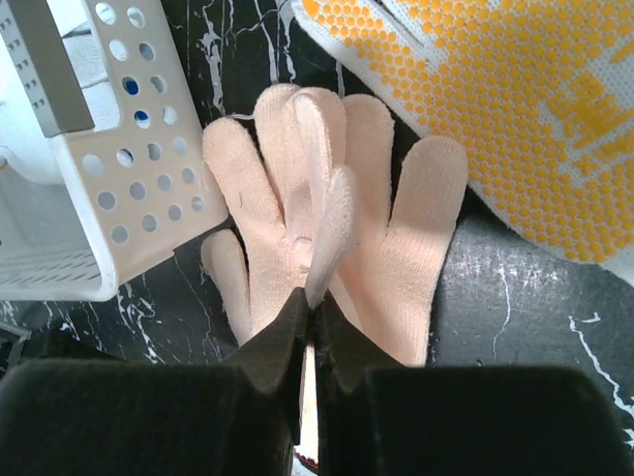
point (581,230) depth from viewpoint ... 139 mm
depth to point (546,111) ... 132 mm
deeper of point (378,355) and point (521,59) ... point (521,59)
